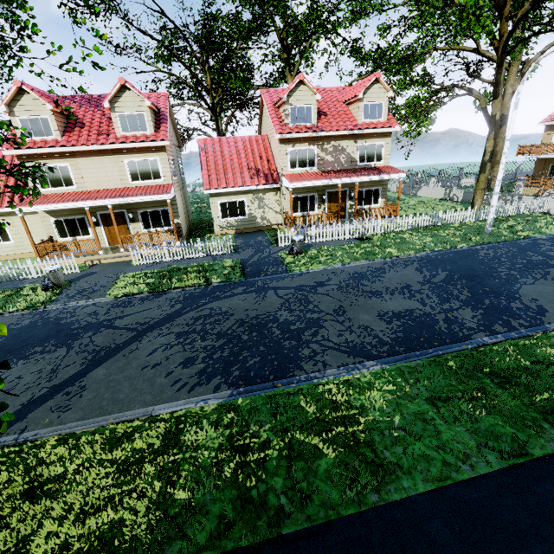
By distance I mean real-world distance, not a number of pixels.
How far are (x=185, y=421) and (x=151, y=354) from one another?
293cm

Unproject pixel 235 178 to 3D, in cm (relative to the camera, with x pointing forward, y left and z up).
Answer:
(1919, 291, 681)

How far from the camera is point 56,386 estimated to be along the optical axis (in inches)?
283

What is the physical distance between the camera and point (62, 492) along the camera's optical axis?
15.0 feet

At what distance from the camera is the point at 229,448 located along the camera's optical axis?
5211mm

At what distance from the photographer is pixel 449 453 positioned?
4.79 meters

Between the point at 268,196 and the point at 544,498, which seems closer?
the point at 544,498

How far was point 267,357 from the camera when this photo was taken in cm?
765

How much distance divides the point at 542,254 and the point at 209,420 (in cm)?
1652

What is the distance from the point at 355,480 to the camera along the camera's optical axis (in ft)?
14.8

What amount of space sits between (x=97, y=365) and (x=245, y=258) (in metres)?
9.01

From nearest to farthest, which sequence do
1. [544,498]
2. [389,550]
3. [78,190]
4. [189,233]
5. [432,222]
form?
[389,550] < [544,498] < [78,190] < [432,222] < [189,233]

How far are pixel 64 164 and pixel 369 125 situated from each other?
19036mm

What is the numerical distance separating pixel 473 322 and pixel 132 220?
61.1 feet

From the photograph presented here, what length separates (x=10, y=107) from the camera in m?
14.7

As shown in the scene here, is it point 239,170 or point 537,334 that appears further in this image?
point 239,170

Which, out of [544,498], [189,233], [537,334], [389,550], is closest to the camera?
[389,550]

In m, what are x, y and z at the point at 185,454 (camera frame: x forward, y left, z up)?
(5.17, 1.70, -3.32)

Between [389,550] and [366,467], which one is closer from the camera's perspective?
[389,550]

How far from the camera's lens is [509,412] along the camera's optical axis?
5.45 metres

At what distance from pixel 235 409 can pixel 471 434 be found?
458 centimetres

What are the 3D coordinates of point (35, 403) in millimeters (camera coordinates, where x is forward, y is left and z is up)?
(6680, 5834, -3058)

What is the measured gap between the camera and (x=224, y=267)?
1430cm
